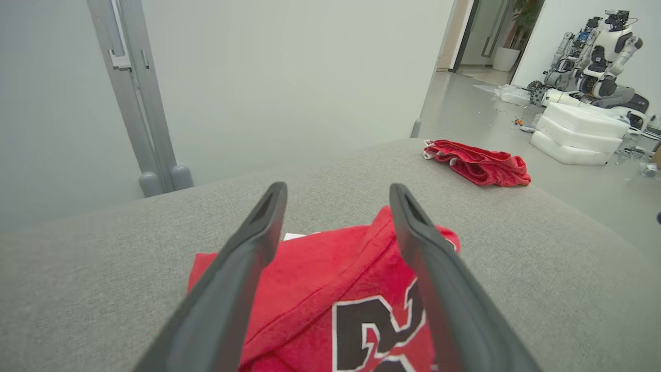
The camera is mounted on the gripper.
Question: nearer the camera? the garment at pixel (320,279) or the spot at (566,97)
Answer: the garment at pixel (320,279)

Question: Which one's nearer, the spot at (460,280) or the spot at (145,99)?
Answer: the spot at (460,280)

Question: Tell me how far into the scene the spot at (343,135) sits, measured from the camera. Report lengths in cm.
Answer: 90 centimeters

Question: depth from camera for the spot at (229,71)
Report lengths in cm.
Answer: 57 centimeters

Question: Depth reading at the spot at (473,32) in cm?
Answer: 415 centimeters

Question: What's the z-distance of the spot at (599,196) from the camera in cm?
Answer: 128 centimeters

